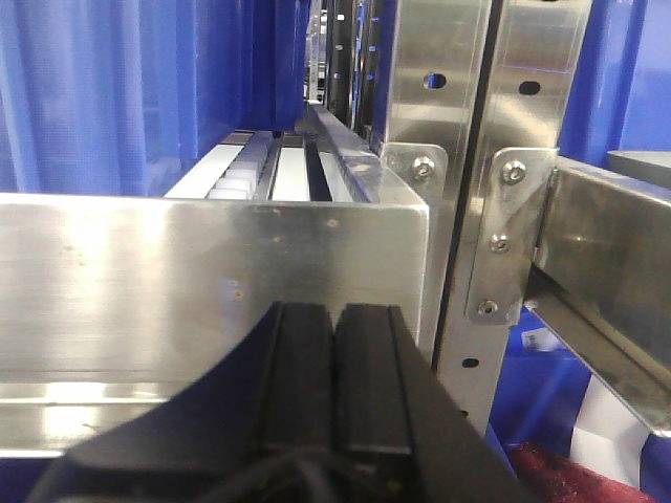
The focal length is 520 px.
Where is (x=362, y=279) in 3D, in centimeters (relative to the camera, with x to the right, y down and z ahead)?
(1.4, 1.8, 18.8)

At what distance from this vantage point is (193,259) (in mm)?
181

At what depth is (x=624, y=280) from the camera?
0.260m

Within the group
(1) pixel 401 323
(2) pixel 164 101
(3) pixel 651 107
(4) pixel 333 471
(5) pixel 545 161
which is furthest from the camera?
(3) pixel 651 107

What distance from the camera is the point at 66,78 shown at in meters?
0.203

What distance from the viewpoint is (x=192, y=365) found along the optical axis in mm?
184

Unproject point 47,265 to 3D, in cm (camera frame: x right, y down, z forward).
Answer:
(-9.4, 1.3, 17.8)

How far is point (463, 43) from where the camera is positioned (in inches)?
10.81

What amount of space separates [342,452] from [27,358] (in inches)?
6.40

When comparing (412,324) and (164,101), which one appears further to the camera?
(164,101)

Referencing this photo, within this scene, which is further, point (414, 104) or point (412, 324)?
point (414, 104)

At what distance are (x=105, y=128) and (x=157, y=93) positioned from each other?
3.3 cm

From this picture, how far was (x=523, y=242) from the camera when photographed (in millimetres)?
333

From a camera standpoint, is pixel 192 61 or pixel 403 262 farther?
pixel 192 61

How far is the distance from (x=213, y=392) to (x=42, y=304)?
5.12 inches

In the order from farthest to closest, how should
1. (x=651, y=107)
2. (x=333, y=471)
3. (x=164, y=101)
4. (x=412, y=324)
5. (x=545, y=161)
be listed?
(x=651, y=107)
(x=545, y=161)
(x=164, y=101)
(x=412, y=324)
(x=333, y=471)

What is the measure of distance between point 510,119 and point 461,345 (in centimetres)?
16.5

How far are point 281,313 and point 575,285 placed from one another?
236 millimetres

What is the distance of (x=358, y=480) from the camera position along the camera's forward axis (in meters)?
0.063

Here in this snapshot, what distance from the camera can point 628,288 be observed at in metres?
0.256

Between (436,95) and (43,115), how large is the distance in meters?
0.194

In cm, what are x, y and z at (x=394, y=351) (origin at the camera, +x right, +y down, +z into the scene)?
(1.2, 2.1, 9.0)

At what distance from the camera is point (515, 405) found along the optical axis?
88.5 centimetres
